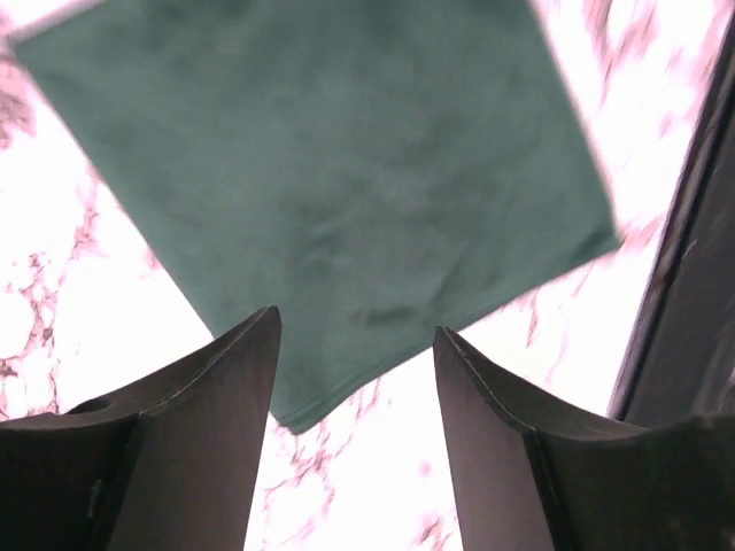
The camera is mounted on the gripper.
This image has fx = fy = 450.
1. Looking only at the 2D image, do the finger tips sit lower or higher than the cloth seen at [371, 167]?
The finger tips are lower in the 2D image.
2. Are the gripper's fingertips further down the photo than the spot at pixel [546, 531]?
No.
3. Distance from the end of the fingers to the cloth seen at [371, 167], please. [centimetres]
Estimated at 12.6 centimetres.
